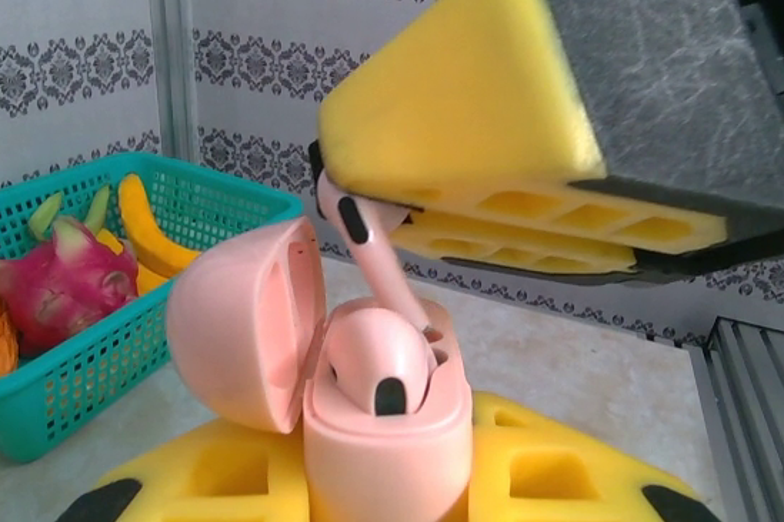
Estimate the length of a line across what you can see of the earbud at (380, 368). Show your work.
True span ≈ 1.3 cm
Opposite edges: (380, 308), (380, 415)
Span in the image = 415 − 308 = 107 px
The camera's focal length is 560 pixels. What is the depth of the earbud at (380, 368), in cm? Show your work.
Distance = focal length × true span / span in the image = 560 × 1.3 / 107 = 6.8 cm
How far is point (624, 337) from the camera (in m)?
0.60
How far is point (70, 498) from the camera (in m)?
0.38
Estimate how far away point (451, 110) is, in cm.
7.5
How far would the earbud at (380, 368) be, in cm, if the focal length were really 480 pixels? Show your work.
Distance = focal length × true span / span in the image = 480 × 1.3 / 107 = 5.8 cm
